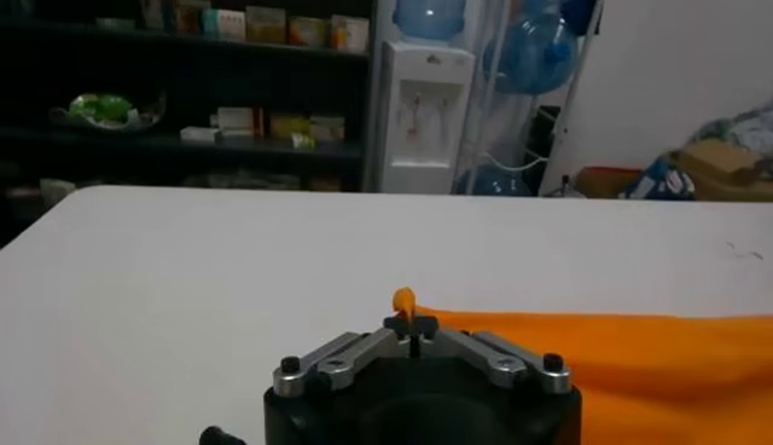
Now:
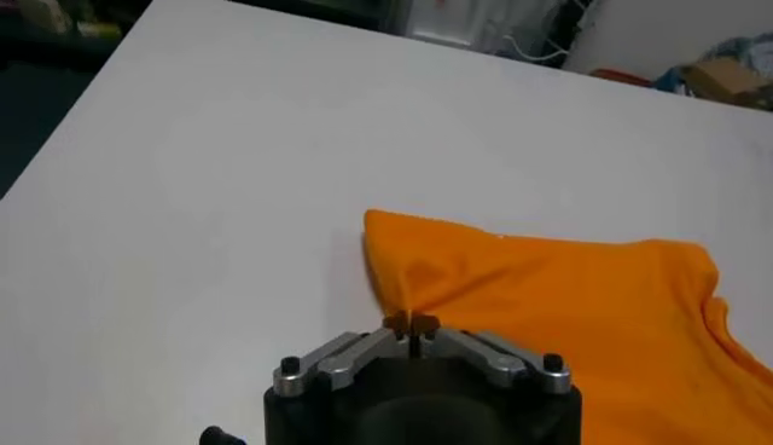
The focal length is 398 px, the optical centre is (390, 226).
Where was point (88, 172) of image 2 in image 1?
out of view
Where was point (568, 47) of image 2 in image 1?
[547, 155]
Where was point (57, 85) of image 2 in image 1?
hidden
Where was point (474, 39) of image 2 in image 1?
[450, 161]
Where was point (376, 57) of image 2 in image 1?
[284, 220]
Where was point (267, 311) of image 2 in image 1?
out of view
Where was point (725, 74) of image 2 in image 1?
[714, 154]
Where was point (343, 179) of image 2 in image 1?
[183, 391]
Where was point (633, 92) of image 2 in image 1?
[582, 207]
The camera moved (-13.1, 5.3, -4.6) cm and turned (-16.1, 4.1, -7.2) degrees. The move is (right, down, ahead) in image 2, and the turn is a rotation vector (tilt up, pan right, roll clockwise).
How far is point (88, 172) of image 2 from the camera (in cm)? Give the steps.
Match in image 1: out of view, so can't triangulate
Depth ≈ 26.4 cm
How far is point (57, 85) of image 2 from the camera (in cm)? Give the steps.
Match in image 1: hidden, so can't triangulate
Depth ≈ 145.1 cm
